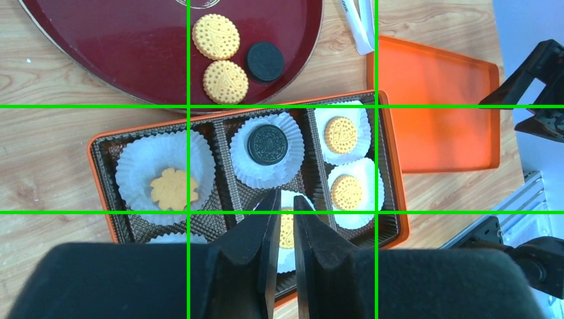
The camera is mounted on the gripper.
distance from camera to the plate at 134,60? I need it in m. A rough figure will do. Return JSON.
{"result_m": 0.28}
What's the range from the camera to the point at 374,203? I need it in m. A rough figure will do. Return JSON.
{"result_m": 0.39}
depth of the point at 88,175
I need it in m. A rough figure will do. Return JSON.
{"result_m": 0.26}
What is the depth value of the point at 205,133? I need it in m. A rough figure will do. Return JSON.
{"result_m": 0.29}
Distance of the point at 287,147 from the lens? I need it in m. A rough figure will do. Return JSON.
{"result_m": 0.33}
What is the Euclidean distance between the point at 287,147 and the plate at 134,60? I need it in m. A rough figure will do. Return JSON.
{"result_m": 0.18}
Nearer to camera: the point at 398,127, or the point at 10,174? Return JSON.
{"result": "point at 10,174"}
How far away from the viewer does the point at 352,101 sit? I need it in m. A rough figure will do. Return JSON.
{"result_m": 0.37}
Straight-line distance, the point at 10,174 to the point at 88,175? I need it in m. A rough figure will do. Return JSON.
{"result_m": 0.05}
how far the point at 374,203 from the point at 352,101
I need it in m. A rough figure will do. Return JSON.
{"result_m": 0.14}
